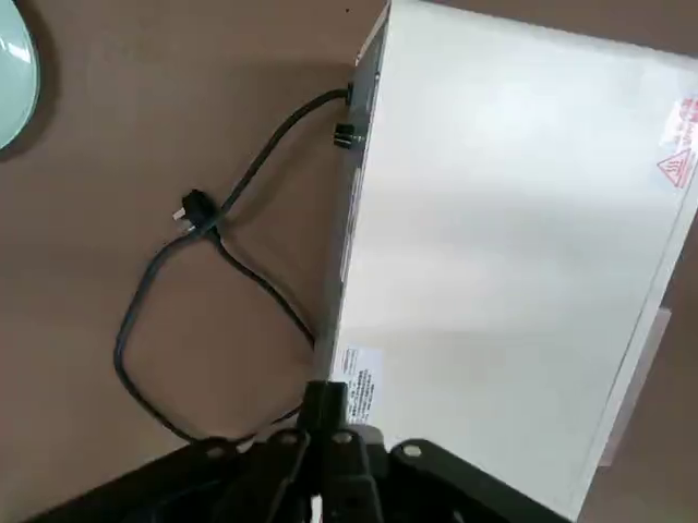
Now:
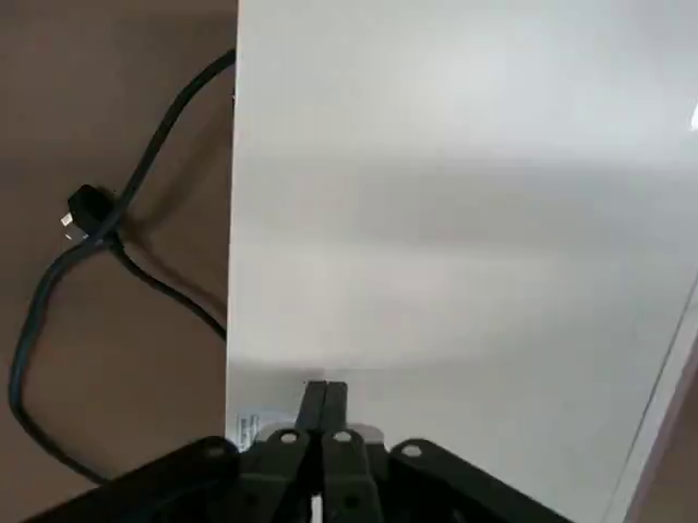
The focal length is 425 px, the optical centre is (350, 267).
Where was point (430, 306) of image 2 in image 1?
[482, 279]
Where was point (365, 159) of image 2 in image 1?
[448, 182]
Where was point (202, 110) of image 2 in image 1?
[289, 133]
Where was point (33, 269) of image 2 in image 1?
[145, 254]
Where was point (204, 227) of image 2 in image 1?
[283, 226]
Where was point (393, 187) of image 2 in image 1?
[463, 200]
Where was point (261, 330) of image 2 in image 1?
[371, 290]
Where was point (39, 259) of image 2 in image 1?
[151, 247]
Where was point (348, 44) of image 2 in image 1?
[443, 113]
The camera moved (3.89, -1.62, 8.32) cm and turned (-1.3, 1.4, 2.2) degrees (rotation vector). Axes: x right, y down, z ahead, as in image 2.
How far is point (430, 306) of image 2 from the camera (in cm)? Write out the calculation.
Match in image 1: (482, 279)
Lens distortion: small
Without the rotation = (482, 279) rotated by (1.3, -1.4, -2.2) degrees = (471, 264)
Shift in y = 264 - 306 = -42 px
Pixels from centre = 264 - 267 = -3 px
Depth = (focal length · move down - pixels from centre · move ahead) / shift = (425 · (-1.62) - (-3) · 8.32) / (-42) = (-688.5 - (-24.96)) / (-42) = -663.54 / (-42) = 15.8 cm
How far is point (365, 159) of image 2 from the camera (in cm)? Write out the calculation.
Match in image 1: (448, 182)
Lens distortion: small
Without the rotation = (448, 182) rotated by (1.3, -1.4, -2.2) degrees = (434, 169)
Shift in x = 434 - 365 = 69 px
Pixels from centre = 434 - 350 = 84 px
Depth = (focal length · move right - pixels from centre · move ahead) / shift = (425 · 3.89 - 84 · 8.32) / 69 = (1653.25 - 698.88) / 69 = 954.37 / 69 = 13.8 cm
